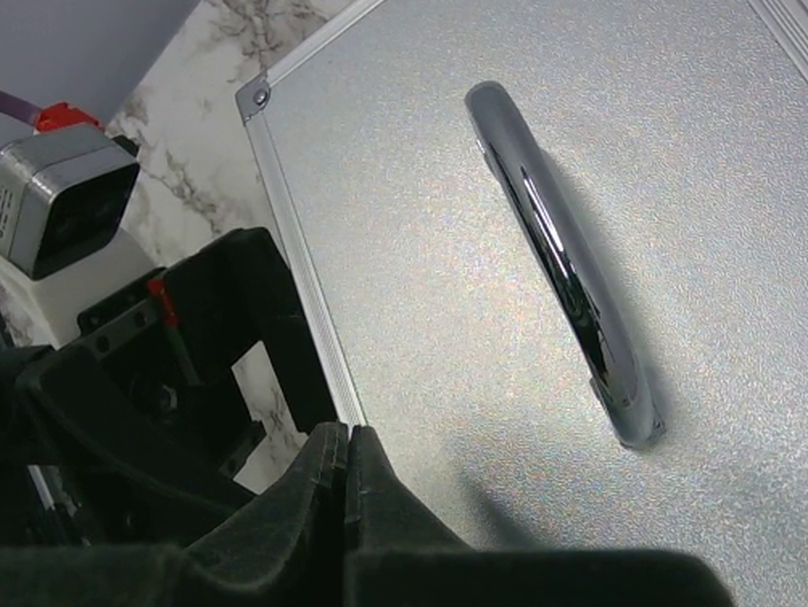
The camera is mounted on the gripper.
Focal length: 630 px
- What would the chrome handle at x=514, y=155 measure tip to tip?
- about 90 mm
